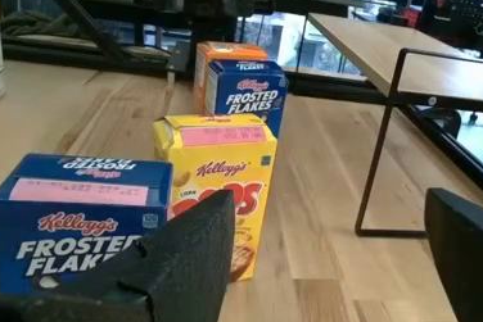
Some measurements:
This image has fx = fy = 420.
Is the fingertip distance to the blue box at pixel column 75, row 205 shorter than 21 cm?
yes
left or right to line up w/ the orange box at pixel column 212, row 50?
left
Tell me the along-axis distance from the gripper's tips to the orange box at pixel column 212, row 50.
around 34.4 cm
